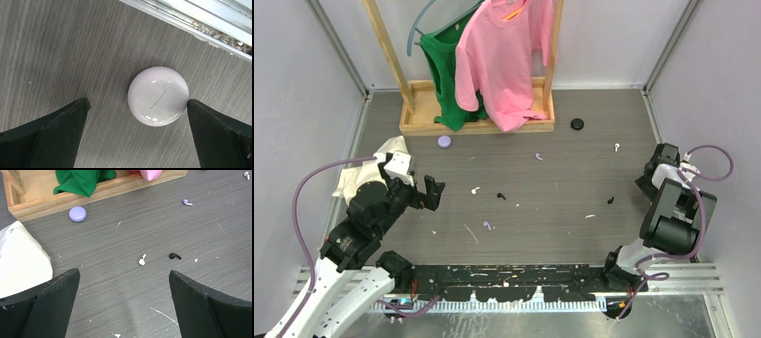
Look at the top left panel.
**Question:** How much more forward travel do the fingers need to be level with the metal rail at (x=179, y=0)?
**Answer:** 6.7cm more.

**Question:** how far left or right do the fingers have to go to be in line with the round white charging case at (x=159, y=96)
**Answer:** My estimate is 1.7cm right.

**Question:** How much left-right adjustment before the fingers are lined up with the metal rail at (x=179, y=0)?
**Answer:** About 3.6cm right, I think.

